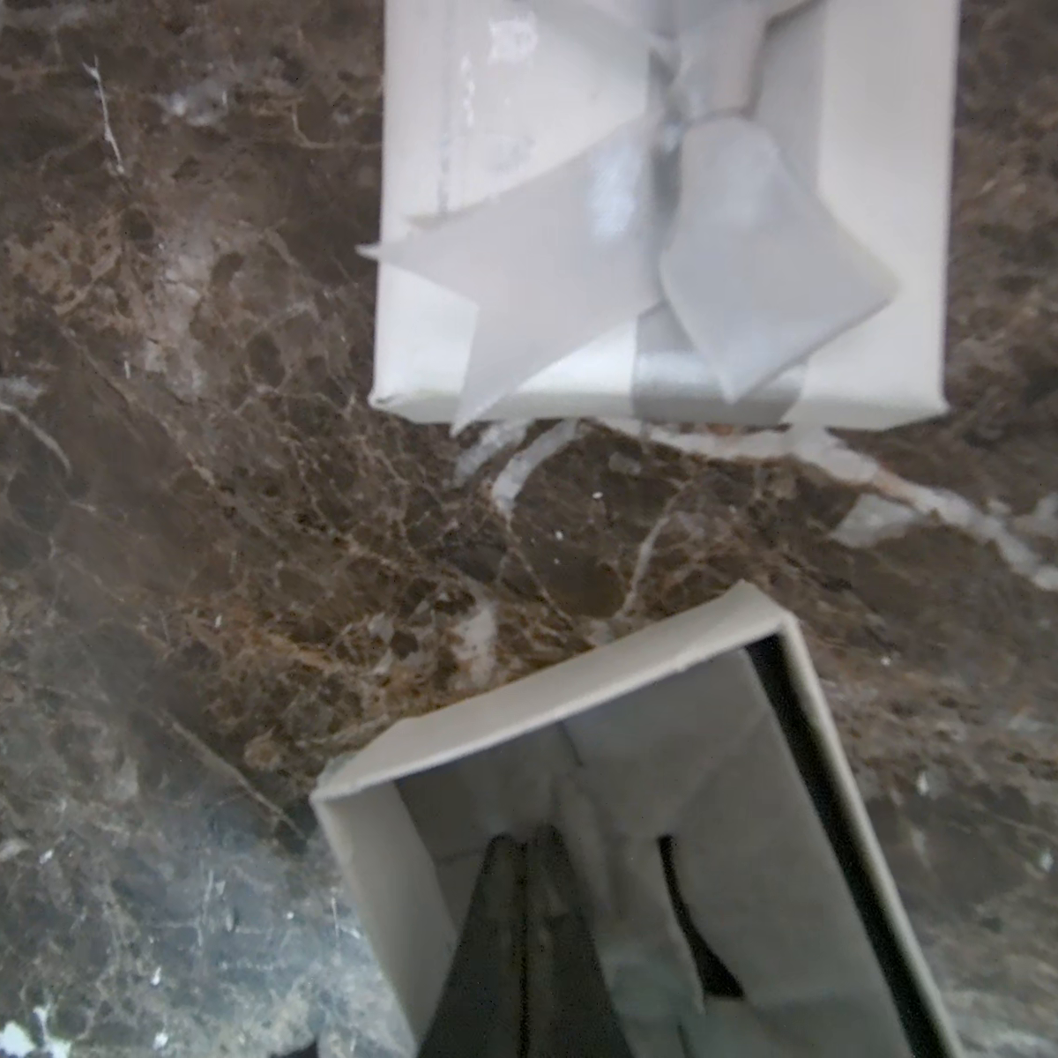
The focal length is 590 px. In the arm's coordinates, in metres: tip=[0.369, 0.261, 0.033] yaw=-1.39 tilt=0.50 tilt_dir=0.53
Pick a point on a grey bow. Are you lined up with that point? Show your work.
Grey bow: at (681, 222)
Where the gripper would land: (546, 804)
Gap right in the image ≈ 0.021 m
Gap up in the image ≈ 0.083 m
Image right, in the arm's axes = (cos(yaw), sin(yaw)) = (cos(-1.39), sin(-1.39)) = (0.180, -0.984)
Image up, in the arm's axes = (-sin(yaw), cos(yaw)) = (0.984, 0.180)
Move = gap right × image right + gap up × image up = 0.021 × (0.180, -0.984) + 0.083 × (0.984, 0.180) = (0.085, -0.006) m
New position = tip + move = (0.369, 0.261) + (0.085, -0.006) = (0.454, 0.255) m
Distance to move = √(0.085² + (-0.006)²) = 0.085 m
Lined up (within 0.02 m)? 0.085 ≥ 0.02, so no
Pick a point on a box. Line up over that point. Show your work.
Box: at (511, 90)
Where the gripper would land: (546, 804)
Gap right in the image ≈ 0.001 m
Gap up in the image ≈ 0.101 m
Image right, in the arm's axes = (cos(yaw), sin(yaw)) = (cos(-1.39), sin(-1.39)) = (0.180, -0.984)
Image up, in the arm's axes = (-sin(yaw), cos(yaw)) = (0.984, 0.180)
Move = gap right × image right + gap up × image up = 0.001 × (0.180, -0.984) + 0.101 × (0.984, 0.180) = (0.100, 0.017) m
New position = tip + move = (0.369, 0.261) + (0.100, 0.017) = (0.469, 0.278) m
Distance to move = √(0.100² + 0.017²) = 0.101 m
Lined up before moving (within 0.02 m)? 0.101 ≥ 0.02, so no
